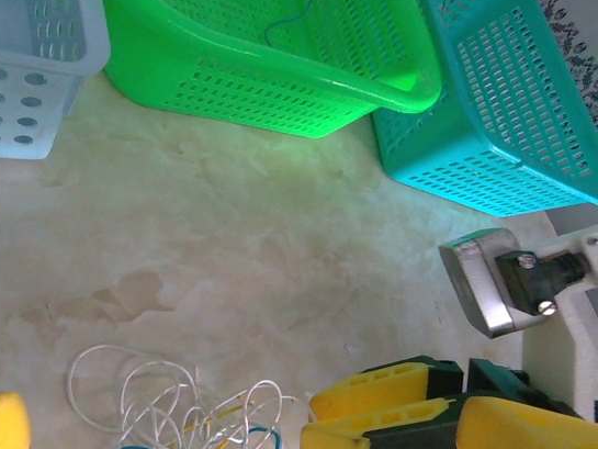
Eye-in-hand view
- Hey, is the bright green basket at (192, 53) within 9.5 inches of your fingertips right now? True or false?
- true
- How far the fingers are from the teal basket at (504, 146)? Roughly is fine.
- ~0.31 meters
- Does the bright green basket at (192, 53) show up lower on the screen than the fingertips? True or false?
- false
